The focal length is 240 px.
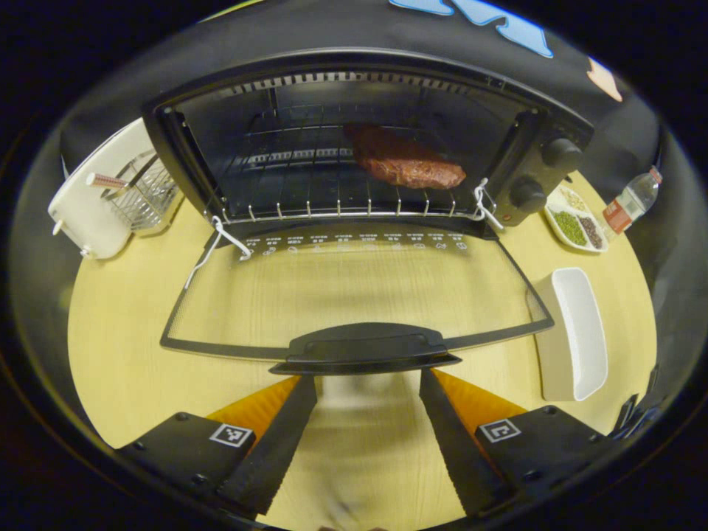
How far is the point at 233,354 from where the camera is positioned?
0.16 m

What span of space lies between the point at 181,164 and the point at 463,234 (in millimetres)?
273

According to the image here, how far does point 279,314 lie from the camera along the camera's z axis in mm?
186

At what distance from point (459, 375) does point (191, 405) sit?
0.789 ft

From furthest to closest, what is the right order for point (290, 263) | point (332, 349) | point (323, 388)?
point (290, 263), point (323, 388), point (332, 349)

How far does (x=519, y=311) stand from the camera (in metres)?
0.19

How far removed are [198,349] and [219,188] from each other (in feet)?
0.53

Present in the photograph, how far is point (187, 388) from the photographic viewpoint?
5.74 inches

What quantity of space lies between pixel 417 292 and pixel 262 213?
0.529 feet

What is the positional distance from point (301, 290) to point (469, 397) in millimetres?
157

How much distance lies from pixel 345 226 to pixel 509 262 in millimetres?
182

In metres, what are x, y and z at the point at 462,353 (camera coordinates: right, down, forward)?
(0.092, 0.085, 0.173)

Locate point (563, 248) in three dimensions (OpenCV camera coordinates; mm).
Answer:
(285, -28, 225)

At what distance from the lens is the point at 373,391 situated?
0.16m

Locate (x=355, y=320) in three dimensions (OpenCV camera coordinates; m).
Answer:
(0.001, 0.050, 0.185)

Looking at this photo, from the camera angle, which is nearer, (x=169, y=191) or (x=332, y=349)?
(x=332, y=349)

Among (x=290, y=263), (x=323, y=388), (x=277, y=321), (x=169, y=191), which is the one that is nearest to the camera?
(x=323, y=388)

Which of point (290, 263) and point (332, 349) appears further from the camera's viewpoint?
point (290, 263)

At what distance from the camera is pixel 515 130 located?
11.7 centimetres

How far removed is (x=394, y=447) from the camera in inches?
5.07

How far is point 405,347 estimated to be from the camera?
0.13 meters

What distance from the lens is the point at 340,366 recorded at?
0.12 metres
